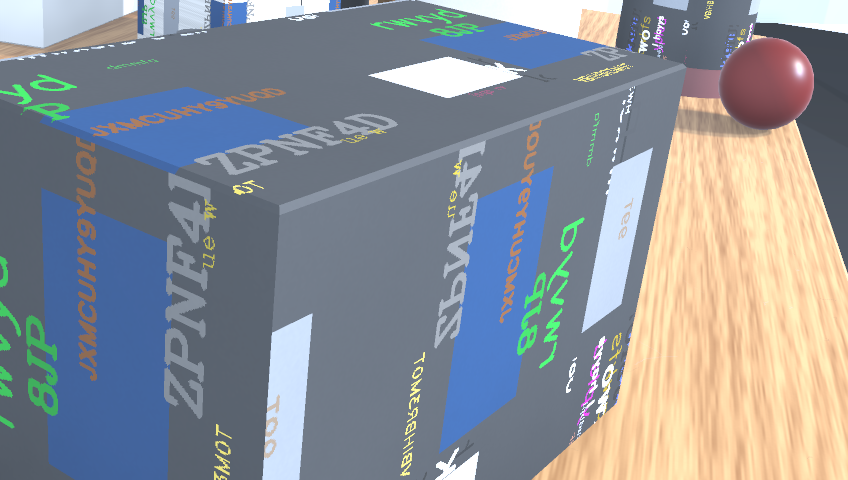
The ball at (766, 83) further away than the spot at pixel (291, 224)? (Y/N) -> Y
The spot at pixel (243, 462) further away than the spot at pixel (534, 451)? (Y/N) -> N
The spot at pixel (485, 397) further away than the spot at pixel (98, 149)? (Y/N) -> Y
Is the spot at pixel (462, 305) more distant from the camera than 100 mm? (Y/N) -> Y
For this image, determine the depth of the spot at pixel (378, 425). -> 162 mm
